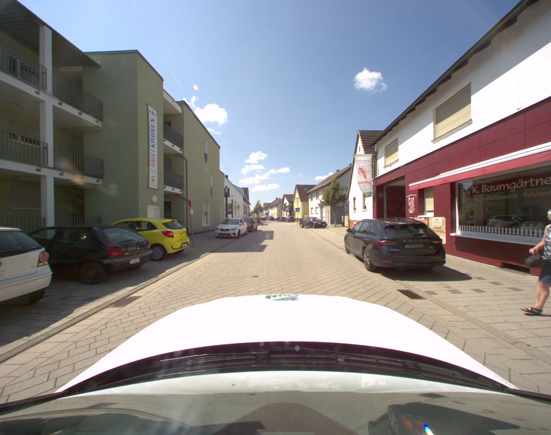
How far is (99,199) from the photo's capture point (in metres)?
11.1

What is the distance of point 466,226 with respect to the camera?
23.0 ft

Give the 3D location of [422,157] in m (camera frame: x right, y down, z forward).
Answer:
(6.26, -2.54, 9.01)

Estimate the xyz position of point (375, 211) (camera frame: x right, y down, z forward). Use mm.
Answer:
(6721, -302, 14450)

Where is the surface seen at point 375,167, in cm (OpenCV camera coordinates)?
(672, -332, 1432)

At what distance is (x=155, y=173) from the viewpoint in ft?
40.1

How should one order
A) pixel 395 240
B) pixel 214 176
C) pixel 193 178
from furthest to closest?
pixel 214 176 → pixel 193 178 → pixel 395 240

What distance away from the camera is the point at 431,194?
29.4ft

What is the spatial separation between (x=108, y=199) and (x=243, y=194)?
27509 mm

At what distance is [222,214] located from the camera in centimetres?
2434

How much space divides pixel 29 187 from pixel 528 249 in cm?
1733

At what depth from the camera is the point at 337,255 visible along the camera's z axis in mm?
8106

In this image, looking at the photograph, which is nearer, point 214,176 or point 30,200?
point 30,200

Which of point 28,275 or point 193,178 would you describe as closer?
point 28,275

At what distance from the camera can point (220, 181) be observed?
939 inches

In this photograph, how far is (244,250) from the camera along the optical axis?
9532 millimetres

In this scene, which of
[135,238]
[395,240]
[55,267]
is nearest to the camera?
[55,267]

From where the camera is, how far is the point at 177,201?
15.7 m

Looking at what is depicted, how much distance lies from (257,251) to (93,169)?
10.0 metres

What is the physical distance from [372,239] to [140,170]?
11801 millimetres

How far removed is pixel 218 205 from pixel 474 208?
20974 mm

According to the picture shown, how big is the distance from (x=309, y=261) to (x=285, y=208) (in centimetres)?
5304

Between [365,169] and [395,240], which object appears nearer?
[395,240]
